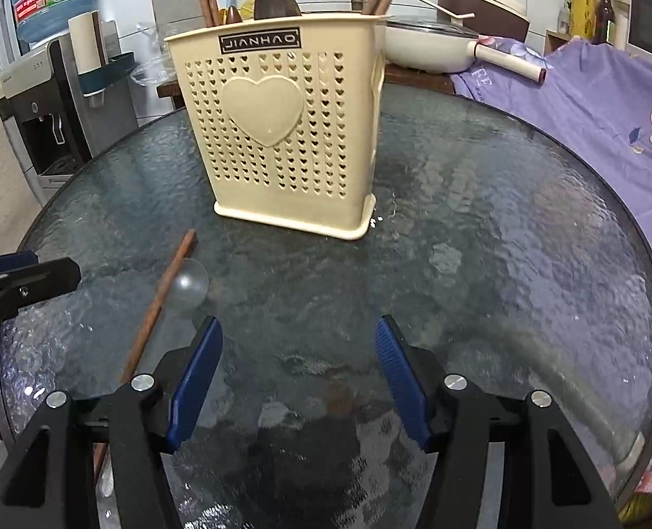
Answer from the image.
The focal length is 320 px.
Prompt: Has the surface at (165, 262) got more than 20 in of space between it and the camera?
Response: No.

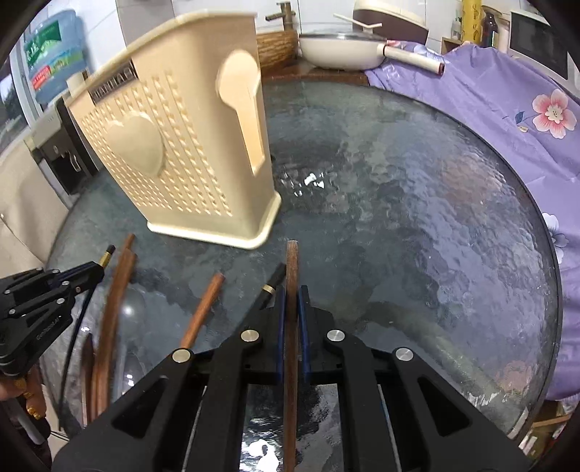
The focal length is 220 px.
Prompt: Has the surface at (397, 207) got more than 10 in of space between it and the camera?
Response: No.

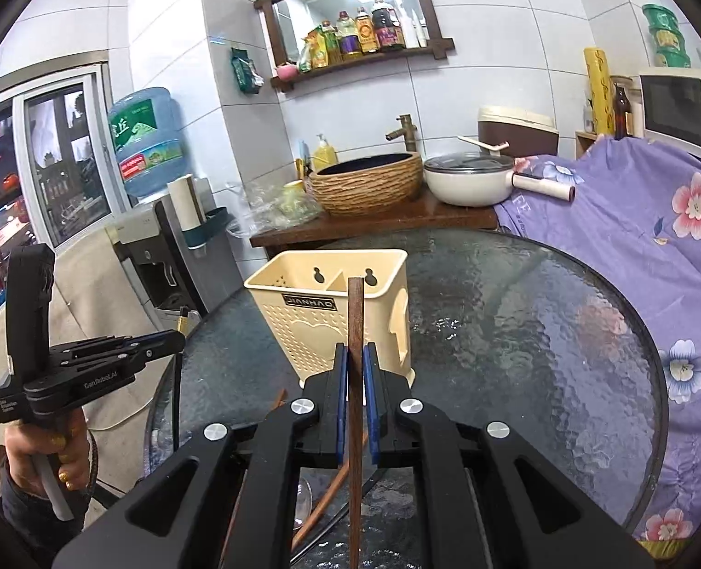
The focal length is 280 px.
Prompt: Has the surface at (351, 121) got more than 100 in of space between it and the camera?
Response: No.

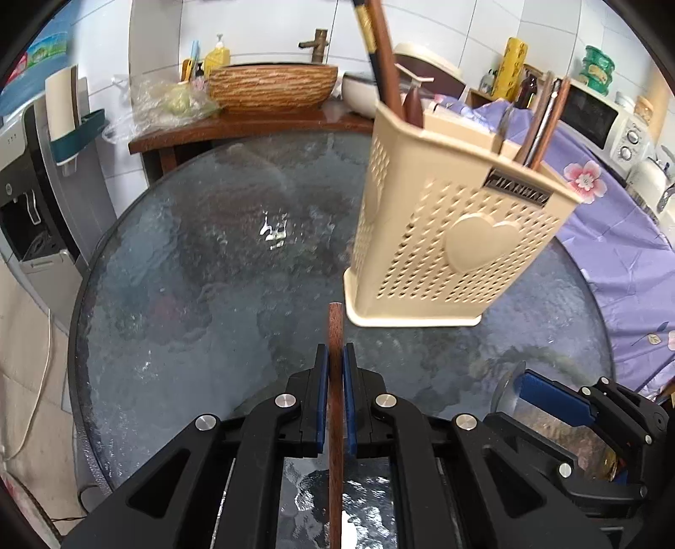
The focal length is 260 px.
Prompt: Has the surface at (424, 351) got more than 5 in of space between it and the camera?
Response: Yes.

